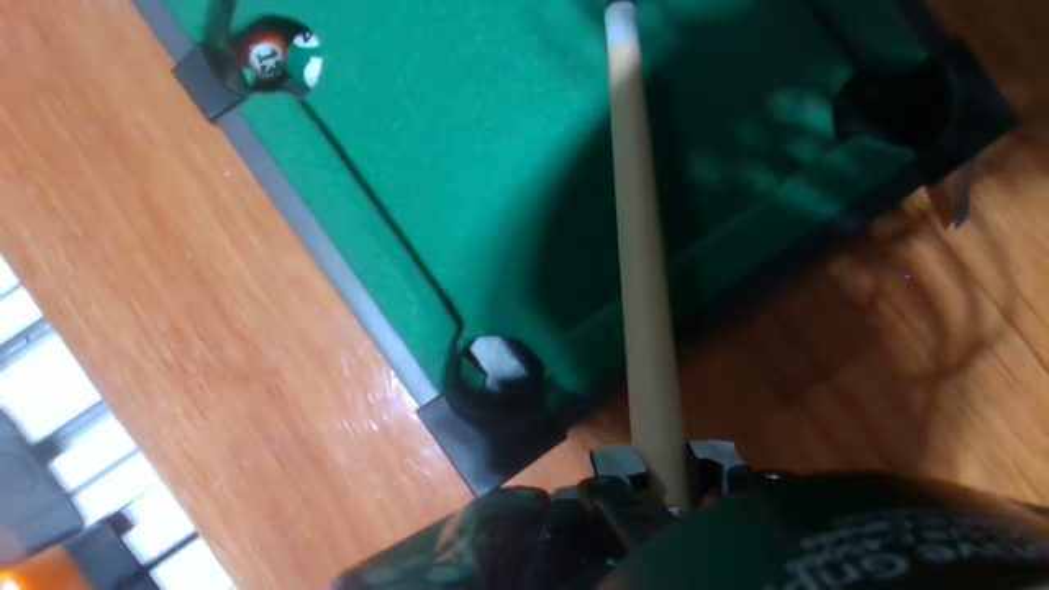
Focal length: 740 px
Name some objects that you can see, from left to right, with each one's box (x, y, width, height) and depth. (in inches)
- green mini pool table: [138, 0, 877, 492]; 10.9 in
- billiard ball: [241, 33, 46, 47]; 11.8 in
- billiard ball: [285, 31, 38, 59]; 11.8 in

